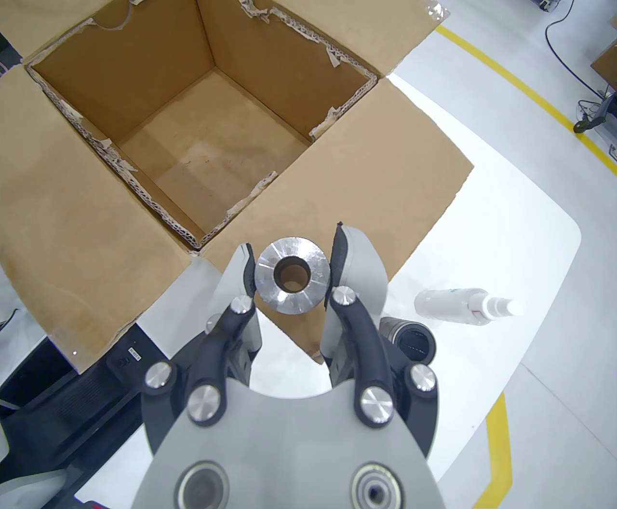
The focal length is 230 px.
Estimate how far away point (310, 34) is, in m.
0.223
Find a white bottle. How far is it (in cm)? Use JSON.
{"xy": [452, 303], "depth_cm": 24.6}
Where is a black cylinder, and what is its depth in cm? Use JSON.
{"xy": [409, 337], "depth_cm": 24.9}
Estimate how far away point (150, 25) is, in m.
0.277
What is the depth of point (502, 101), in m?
1.225
